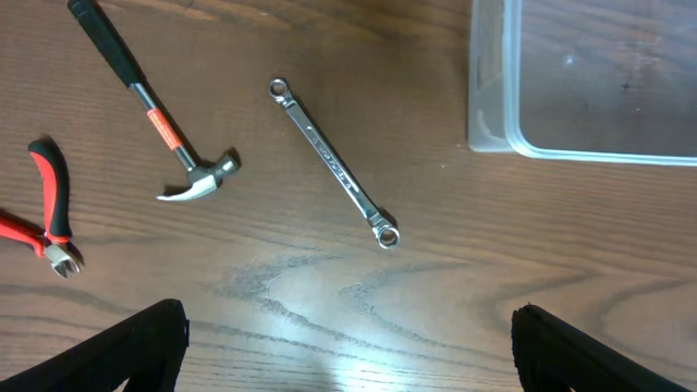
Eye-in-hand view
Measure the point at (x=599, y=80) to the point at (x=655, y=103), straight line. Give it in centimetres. about 5.4 cm
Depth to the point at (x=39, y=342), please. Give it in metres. about 0.288 m
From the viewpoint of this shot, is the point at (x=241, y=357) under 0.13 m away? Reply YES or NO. NO
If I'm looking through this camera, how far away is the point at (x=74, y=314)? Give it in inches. about 11.3 in
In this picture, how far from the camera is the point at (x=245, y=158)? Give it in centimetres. about 29.1 cm
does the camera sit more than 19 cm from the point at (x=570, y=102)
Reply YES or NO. YES
